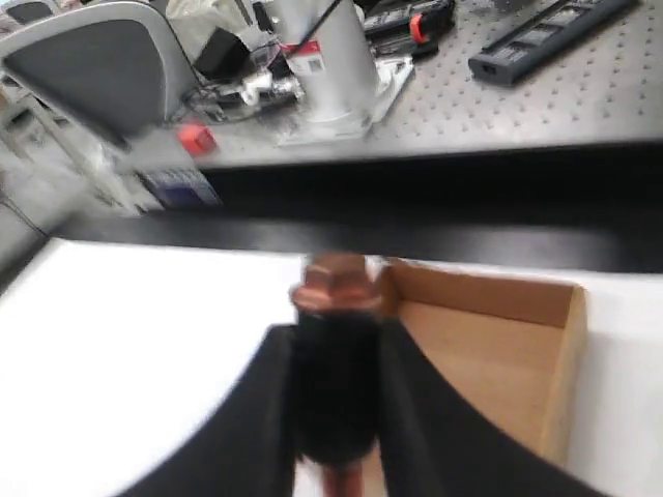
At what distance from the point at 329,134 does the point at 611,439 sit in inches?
19.37

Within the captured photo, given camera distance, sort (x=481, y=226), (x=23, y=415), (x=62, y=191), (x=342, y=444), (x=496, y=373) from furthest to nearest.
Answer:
1. (x=62, y=191)
2. (x=23, y=415)
3. (x=481, y=226)
4. (x=496, y=373)
5. (x=342, y=444)

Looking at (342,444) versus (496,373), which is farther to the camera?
(496,373)

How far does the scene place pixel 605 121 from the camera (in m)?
0.49

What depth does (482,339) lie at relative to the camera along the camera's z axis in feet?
1.39

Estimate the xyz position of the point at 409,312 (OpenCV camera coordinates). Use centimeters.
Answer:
(7.1, 7.9, 48.8)

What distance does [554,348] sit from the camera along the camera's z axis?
1.275 feet

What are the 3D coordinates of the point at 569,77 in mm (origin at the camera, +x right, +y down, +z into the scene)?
(260, -170, 571)

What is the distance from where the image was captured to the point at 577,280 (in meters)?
0.43

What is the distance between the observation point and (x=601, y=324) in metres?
0.39

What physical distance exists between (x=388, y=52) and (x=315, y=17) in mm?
267

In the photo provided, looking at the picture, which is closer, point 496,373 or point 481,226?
point 496,373

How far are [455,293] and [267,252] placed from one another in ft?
1.10

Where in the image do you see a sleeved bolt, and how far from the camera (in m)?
(332, 398), 0.104 m

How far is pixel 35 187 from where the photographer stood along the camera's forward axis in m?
2.23

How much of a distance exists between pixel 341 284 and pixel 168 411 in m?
0.50

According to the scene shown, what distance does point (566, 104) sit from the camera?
53.6cm

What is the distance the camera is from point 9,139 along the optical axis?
2.14 m
